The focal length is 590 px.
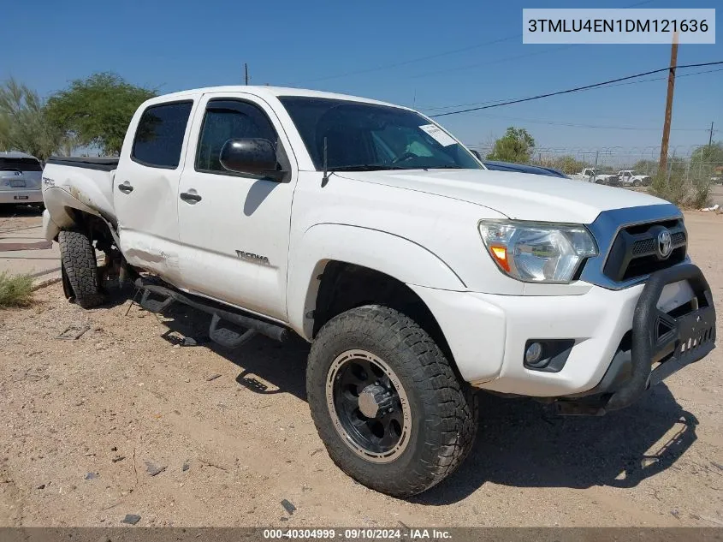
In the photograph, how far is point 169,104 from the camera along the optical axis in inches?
177

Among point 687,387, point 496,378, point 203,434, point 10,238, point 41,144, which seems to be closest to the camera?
point 496,378

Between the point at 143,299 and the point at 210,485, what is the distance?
2184 millimetres

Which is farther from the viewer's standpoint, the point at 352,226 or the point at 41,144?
the point at 41,144

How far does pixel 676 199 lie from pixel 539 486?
21784 mm

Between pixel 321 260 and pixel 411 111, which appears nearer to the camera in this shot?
pixel 321 260

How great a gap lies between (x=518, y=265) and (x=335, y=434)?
1.34 meters

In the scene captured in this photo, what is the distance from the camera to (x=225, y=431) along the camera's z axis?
11.7ft

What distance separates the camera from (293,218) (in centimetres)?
318

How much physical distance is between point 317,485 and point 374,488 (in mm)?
303

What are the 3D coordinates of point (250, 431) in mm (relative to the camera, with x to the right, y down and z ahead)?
(-677, 979, 3570)

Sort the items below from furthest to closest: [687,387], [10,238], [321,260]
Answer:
1. [10,238]
2. [687,387]
3. [321,260]

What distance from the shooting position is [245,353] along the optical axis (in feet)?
16.1

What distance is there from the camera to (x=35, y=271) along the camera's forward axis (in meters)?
7.96

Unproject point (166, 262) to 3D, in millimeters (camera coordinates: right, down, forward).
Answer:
(-1418, -62, 4266)

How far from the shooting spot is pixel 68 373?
4.40 metres

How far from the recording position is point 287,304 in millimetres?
3287

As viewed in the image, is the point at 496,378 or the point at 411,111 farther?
the point at 411,111

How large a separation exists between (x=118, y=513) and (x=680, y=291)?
2878 millimetres

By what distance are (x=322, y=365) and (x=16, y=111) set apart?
36957 mm

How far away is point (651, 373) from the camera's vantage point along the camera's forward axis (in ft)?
8.42

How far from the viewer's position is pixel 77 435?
347cm

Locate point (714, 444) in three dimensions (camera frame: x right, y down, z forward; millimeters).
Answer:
(2072, 1018, 3439)
